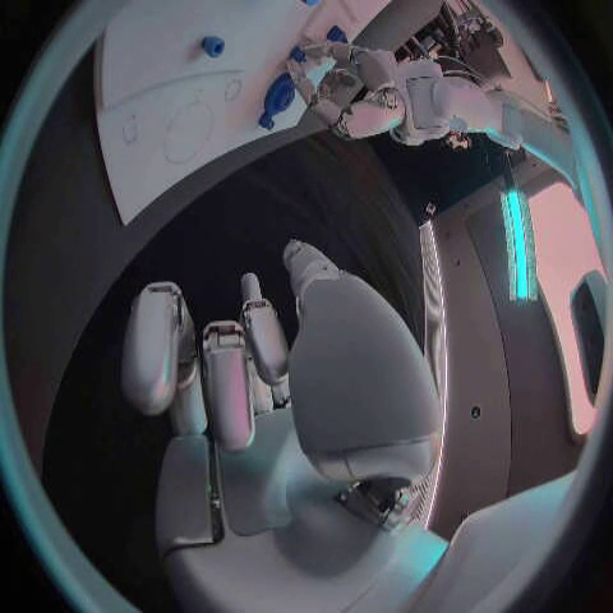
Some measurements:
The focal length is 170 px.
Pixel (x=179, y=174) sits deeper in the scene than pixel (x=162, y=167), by 3.1 centimeters.
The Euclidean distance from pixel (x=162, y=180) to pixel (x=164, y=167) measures 1.5 centimeters.
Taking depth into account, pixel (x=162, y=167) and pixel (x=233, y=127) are 10.7 centimeters apart.
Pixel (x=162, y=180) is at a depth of 13.5 centimeters.
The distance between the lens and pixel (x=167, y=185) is 14.8 centimeters.
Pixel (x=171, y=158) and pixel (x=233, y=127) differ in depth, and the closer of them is pixel (x=171, y=158).
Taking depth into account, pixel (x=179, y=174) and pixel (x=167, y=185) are 1.8 centimeters apart.
